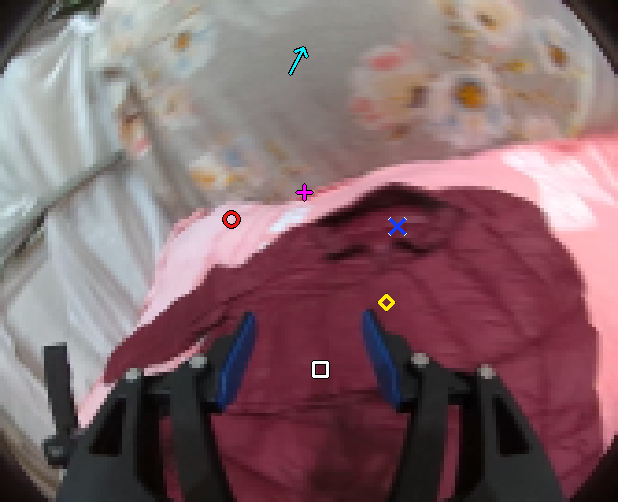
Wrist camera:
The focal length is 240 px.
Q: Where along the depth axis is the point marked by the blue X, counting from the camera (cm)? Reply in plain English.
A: Close to 36.5 cm.
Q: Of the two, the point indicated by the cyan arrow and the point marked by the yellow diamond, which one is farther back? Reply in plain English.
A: The point indicated by the cyan arrow is further away.
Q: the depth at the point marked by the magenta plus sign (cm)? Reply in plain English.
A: Approximately 64.3 cm.
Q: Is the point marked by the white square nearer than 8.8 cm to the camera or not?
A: No
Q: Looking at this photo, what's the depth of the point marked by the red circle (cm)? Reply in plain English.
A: I'd say 64.3 cm.
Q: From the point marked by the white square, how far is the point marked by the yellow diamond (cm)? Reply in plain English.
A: It's about 10.9 cm.
